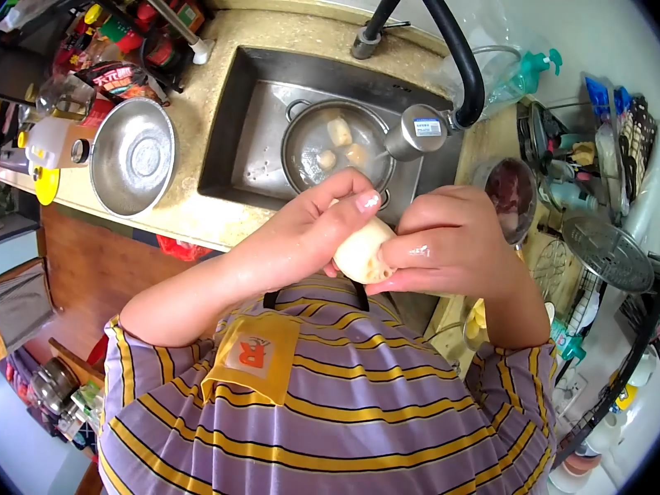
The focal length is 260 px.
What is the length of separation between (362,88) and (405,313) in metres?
0.756

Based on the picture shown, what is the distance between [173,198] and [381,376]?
20.87 inches

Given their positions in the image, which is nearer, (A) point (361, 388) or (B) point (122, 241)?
(A) point (361, 388)

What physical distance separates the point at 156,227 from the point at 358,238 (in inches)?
21.05

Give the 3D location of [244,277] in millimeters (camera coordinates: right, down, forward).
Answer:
(-64, 23, 185)

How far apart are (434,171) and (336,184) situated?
1.869ft

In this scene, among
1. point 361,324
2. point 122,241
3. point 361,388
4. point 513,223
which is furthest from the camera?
point 122,241

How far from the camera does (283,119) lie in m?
0.662

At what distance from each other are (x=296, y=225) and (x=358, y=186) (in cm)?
6.5

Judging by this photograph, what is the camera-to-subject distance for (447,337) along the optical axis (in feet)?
2.071

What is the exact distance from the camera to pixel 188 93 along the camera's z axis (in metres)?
0.418

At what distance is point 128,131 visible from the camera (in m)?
0.394

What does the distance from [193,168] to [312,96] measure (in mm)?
412

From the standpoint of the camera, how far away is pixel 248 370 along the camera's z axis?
0.190 meters

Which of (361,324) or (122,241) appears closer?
(361,324)

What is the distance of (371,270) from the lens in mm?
175

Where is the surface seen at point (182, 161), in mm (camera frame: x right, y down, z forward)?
(-317, -182, 460)

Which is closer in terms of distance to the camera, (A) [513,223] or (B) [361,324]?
(B) [361,324]

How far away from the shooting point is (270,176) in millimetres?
717

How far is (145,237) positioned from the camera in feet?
5.163

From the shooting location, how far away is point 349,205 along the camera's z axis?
15.6 cm

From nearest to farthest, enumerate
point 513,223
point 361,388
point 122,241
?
point 361,388, point 513,223, point 122,241

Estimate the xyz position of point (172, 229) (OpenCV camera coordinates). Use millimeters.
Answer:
(-358, -39, 501)
